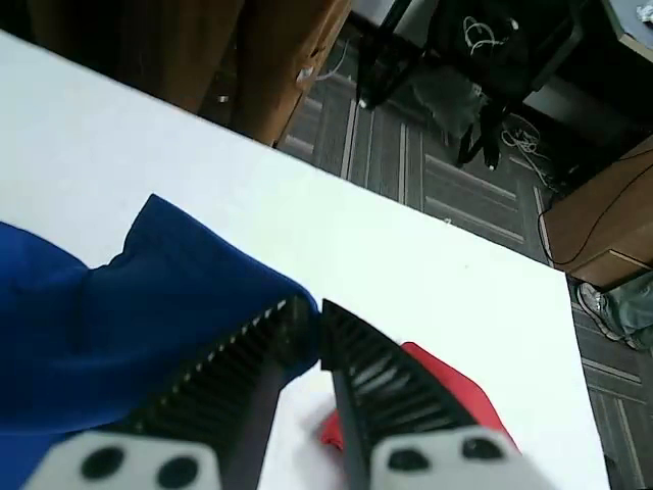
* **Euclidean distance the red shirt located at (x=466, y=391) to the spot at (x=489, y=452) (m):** 0.381
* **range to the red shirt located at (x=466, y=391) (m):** 0.430
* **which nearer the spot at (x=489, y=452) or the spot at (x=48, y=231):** spot at (x=489, y=452)
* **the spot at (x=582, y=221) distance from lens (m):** 1.865
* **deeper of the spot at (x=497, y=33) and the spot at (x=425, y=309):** spot at (x=497, y=33)
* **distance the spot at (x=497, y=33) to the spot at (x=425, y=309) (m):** 1.567
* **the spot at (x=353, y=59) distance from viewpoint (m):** 2.068
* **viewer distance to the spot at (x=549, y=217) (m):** 2.032
